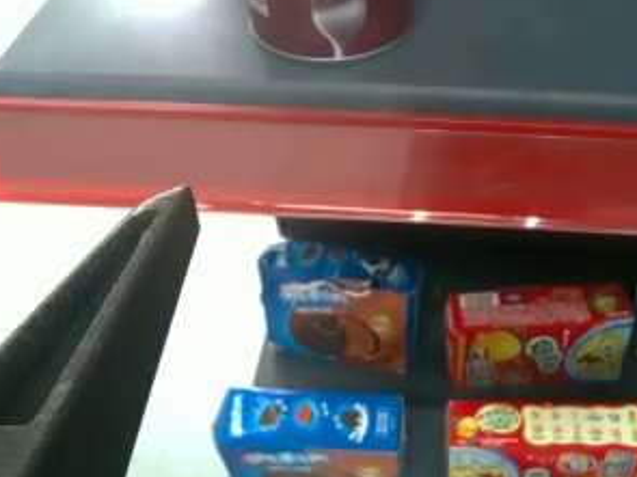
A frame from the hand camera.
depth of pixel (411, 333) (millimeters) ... 594
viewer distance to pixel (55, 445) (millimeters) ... 83
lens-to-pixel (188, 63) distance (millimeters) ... 270
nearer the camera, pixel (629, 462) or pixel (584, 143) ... pixel (584, 143)
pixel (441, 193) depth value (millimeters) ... 254
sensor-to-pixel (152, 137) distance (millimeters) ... 268
